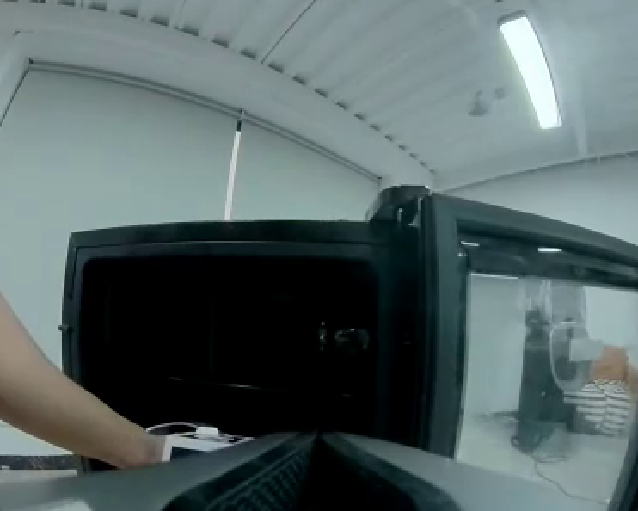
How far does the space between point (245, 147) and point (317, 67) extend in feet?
3.03

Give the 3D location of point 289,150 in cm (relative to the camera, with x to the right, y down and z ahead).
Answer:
(-27.6, -101.2, 247.4)

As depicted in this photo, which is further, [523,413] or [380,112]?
[380,112]

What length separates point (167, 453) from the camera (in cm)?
14.5

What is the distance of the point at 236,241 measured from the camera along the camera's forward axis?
22.9 cm

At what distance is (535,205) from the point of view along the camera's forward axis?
2.65 metres

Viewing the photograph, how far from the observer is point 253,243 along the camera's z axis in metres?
0.23

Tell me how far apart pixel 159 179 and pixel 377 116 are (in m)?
2.18

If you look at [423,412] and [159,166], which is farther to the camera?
[159,166]

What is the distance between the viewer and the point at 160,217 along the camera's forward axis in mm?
1671

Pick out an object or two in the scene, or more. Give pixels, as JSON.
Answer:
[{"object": "fridge", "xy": [231, 336]}]

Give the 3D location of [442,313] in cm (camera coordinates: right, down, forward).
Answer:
(7.3, 3.3, 14.2)

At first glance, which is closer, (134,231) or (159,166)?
(134,231)

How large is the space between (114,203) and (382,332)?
76.54 inches

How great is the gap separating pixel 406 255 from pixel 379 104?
279.1 centimetres

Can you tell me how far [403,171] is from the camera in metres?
3.19

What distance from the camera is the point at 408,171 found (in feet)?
10.76

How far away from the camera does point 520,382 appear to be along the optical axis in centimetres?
16.8
